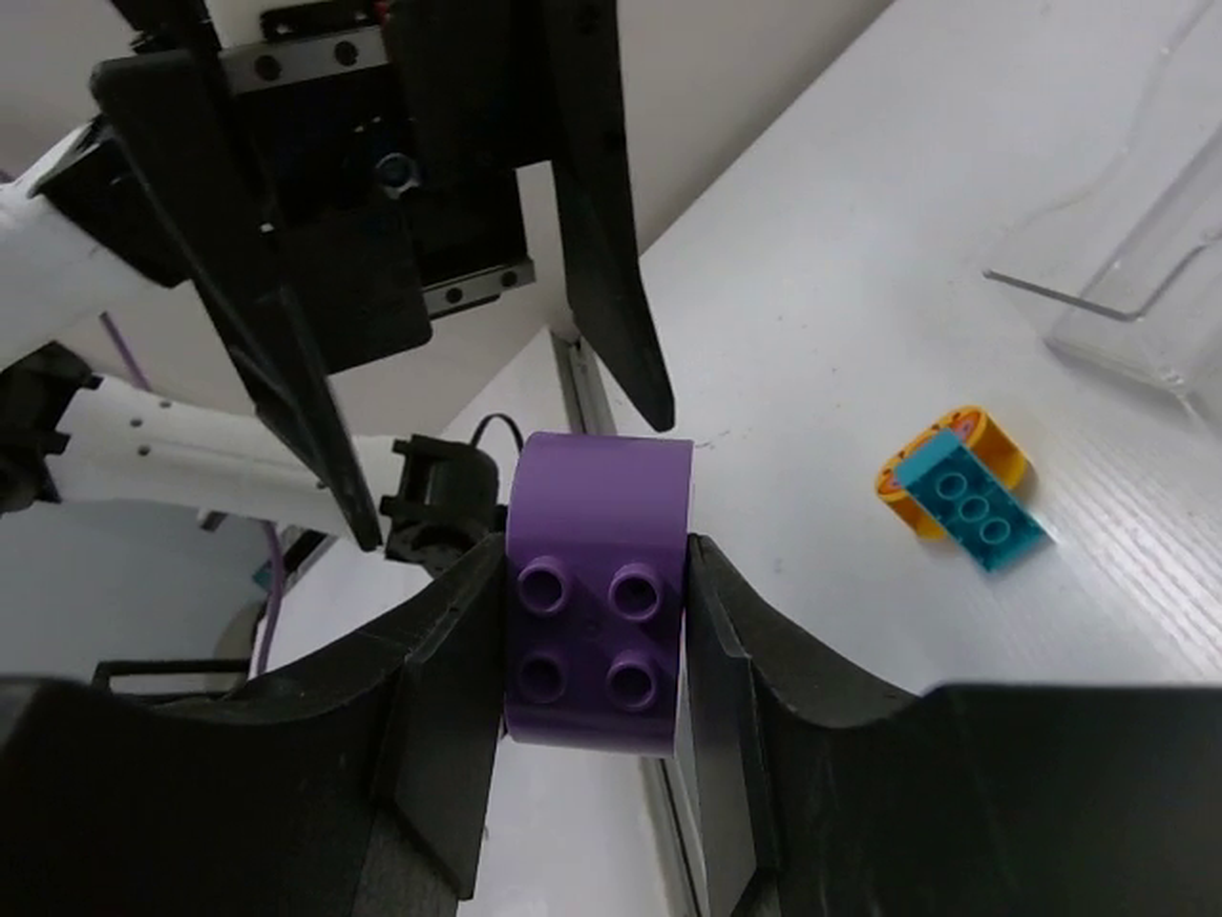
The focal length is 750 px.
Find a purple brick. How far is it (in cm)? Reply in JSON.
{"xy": [596, 535], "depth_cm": 12.9}
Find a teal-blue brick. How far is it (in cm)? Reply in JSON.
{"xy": [944, 476], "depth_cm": 32.4}
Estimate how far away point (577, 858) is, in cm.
44.3
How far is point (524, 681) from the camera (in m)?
0.13
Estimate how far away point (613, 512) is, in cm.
13.0
